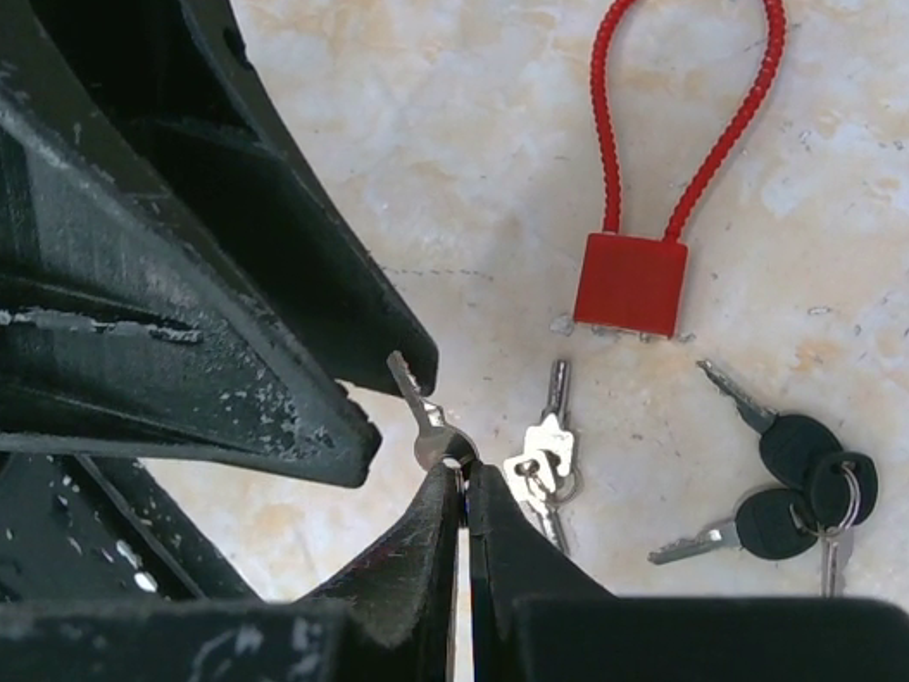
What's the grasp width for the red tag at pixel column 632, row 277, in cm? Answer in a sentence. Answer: In reality, the red tag at pixel column 632, row 277 is 3.2 centimetres wide.
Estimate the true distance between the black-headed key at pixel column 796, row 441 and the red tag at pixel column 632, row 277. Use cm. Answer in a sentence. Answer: Taking depth into account, the black-headed key at pixel column 796, row 441 and the red tag at pixel column 632, row 277 are 7.4 centimetres apart.
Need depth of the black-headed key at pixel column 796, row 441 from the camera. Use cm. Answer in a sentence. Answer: From the lens, the black-headed key at pixel column 796, row 441 is about 21.4 centimetres away.
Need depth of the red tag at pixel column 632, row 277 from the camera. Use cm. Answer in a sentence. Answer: The red tag at pixel column 632, row 277 has a depth from the camera of 22.0 centimetres.
